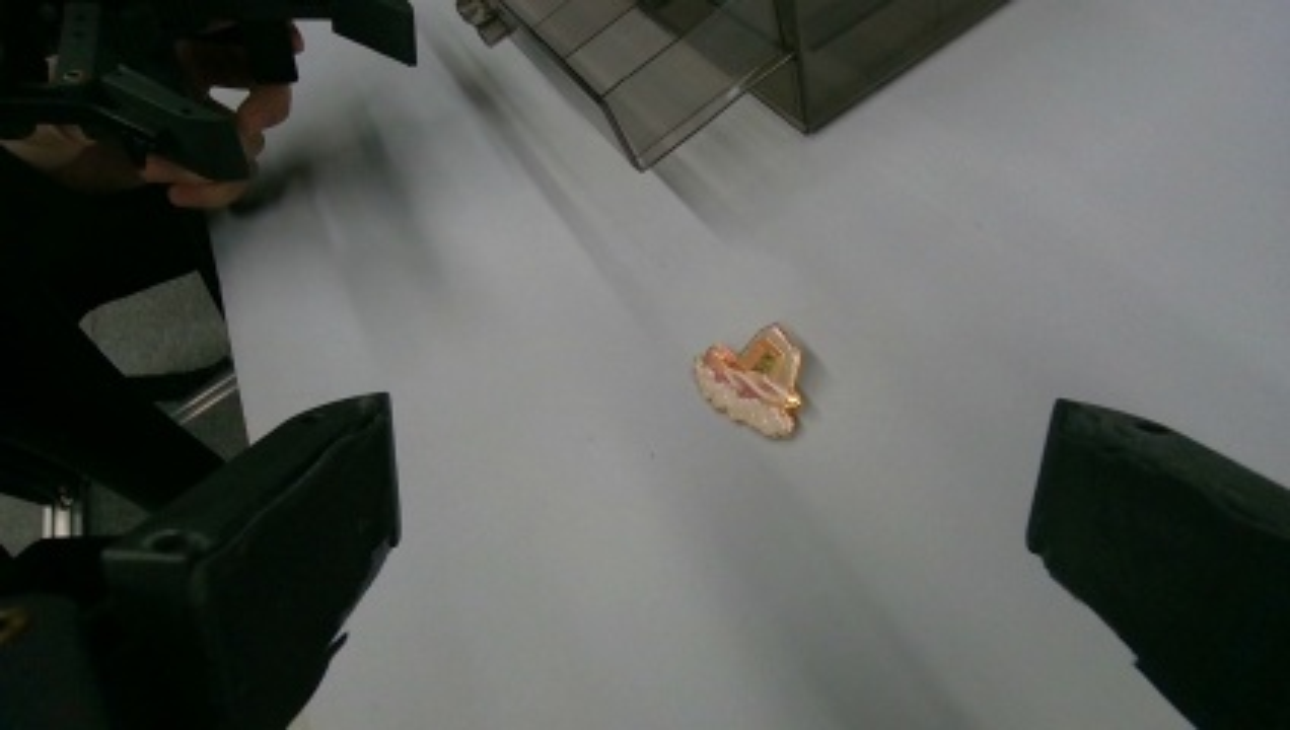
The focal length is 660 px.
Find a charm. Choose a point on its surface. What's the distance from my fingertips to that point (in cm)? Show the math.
Where the fingertips would meet: pixel (696, 403), depth ≈ 11.2 cm
Charm: pixel (746, 381), depth ≈ 19.7 cm
Forward = object depth - fingertip depth = 19.7 - 11.2 = 8.5 cm
Right of the fingertips ≈ 2.2 cm
Down from the fingertips ≈ -0.1 cm
Straight-line distance = sqrt(forward^2 + right^2 + down^2) = sqrt(8.5^2 + 2.2^2 + (-0.1)^2) = 8.8 cm
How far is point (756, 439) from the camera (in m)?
0.20
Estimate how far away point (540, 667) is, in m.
0.18
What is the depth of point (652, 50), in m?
0.30
